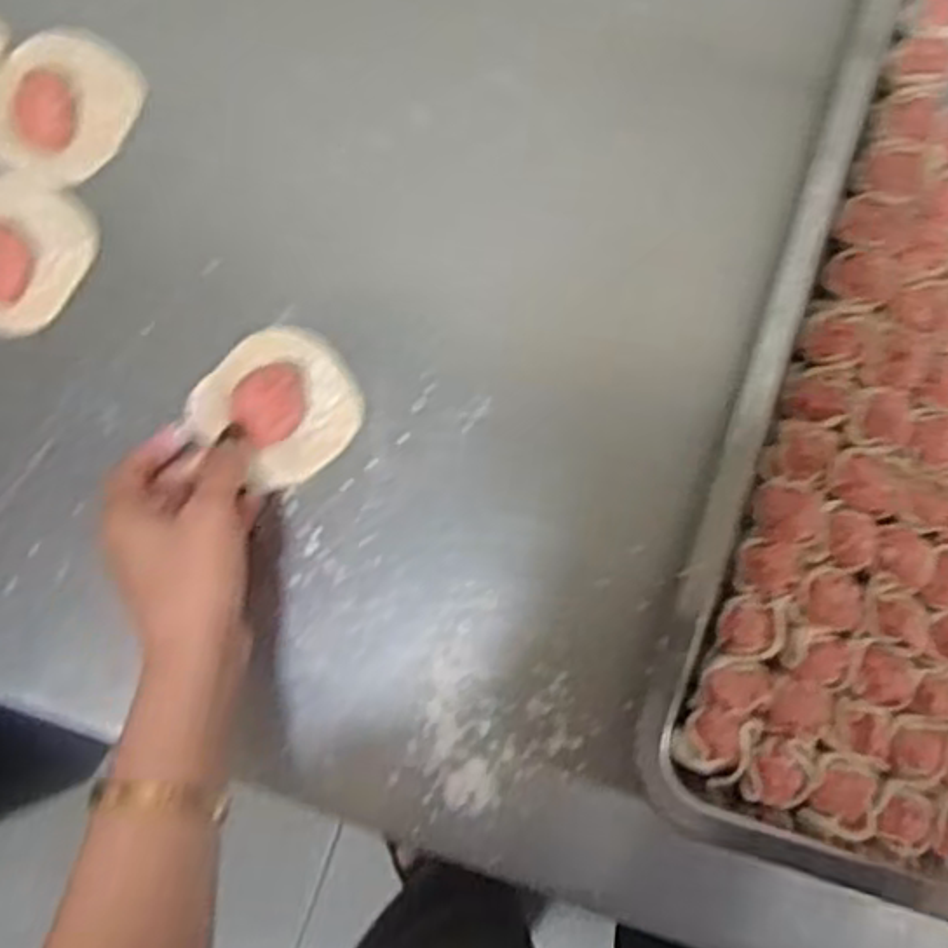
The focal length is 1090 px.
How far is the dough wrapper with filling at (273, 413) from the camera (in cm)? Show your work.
Opposite edges: (199, 445), (314, 333)
Real size ~ 7.9 cm
Apparent size = sqrt((314 - 199)**2 + (445 - 333)**2) = 161 px
Distance = focal length * real size / apparent size = 1090 * 7.9 / 161 = 53.5 cm
